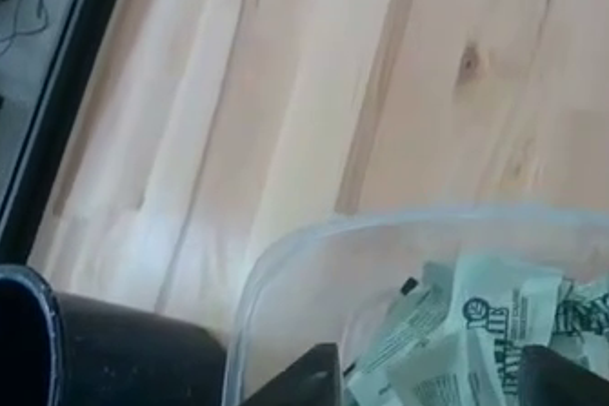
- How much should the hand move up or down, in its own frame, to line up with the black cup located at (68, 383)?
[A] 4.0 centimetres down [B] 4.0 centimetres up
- [A]
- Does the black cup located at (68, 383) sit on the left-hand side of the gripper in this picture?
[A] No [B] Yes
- [B]
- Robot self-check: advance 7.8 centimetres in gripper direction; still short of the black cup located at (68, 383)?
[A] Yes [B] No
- [B]
